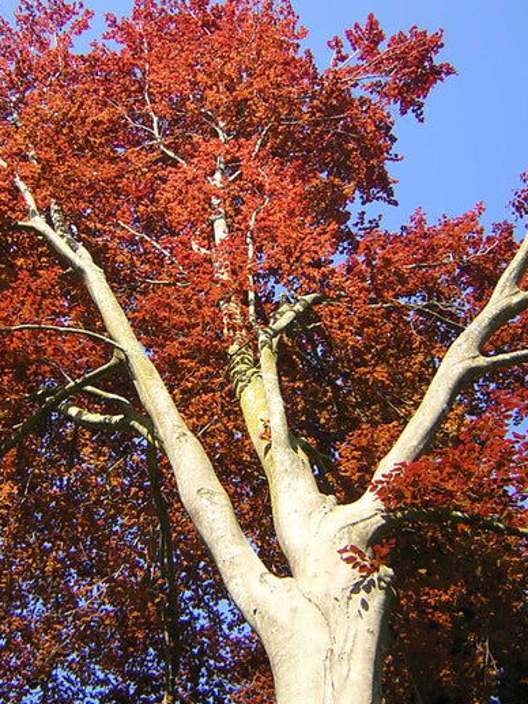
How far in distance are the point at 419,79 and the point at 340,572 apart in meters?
11.3

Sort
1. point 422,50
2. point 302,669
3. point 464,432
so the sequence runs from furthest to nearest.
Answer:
point 422,50
point 464,432
point 302,669

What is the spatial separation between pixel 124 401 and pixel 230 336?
1446 mm

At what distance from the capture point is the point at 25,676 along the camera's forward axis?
31.2ft

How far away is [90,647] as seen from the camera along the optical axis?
997cm

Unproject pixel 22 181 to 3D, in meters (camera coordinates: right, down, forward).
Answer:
(-3.69, -2.61, 10.16)

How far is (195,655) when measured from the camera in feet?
34.7

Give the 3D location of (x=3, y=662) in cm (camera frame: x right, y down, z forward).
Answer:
(-370, 440, 974)

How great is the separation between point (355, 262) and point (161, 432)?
383 cm

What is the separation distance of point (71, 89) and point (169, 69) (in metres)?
1.95

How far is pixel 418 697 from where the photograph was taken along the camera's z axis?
8626mm

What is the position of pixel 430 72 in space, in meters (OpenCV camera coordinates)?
(3.31, -5.57, 13.41)

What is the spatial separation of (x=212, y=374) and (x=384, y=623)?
5701 millimetres

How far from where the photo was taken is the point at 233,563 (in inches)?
205

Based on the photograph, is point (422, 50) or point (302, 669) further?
point (422, 50)

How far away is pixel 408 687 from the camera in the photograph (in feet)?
31.5

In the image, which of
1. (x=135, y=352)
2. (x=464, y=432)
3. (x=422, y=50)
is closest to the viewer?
(x=464, y=432)

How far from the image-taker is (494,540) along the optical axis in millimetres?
6738

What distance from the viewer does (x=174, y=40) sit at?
1464cm

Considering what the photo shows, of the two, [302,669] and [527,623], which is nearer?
[302,669]

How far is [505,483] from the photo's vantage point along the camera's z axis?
5.25m

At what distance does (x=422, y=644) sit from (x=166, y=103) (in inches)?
406

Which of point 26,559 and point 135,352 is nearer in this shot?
point 135,352
